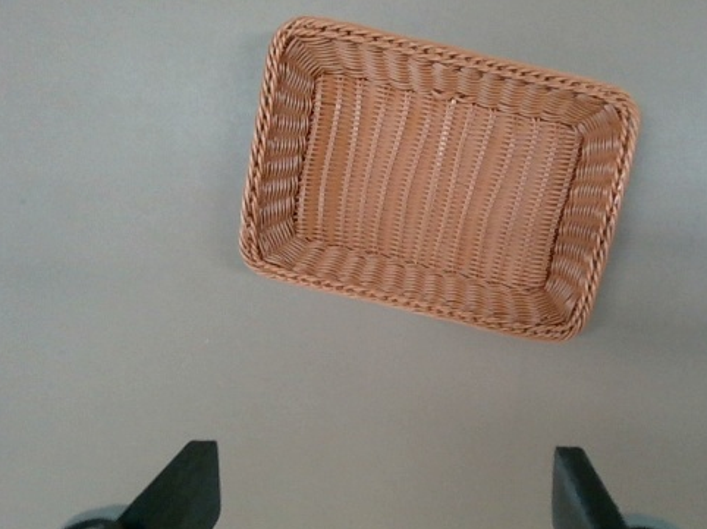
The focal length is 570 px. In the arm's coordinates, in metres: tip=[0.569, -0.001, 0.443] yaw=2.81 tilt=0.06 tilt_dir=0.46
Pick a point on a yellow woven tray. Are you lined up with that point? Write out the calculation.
Yellow woven tray: pixel (433, 179)
Spot straight below the gripper: (431, 266)
Offset right in the image ≈ 0.004 m
Offset up in the image ≈ 0.091 m
Image right, in the arm's axes = (cos(yaw), sin(yaw)) = (cos(2.81), sin(2.81)) = (-0.946, 0.326)
Image up, in the arm's axes = (-sin(yaw), cos(yaw)) = (-0.326, -0.946)
Move = offset right * image right + offset up * image up = 0.004 * (-0.946, 0.326) + 0.091 * (-0.326, -0.946) = (-0.033, -0.085) m
Goal = tip + move = (0.569, -0.001) + (-0.033, -0.085) = (0.536, -0.086) m
Length of the move = sqrt((-0.033)^2 + (-0.085)^2) = 0.091 m
Lined up (within 0.02 m)? 0.091 >= 0.02, so no
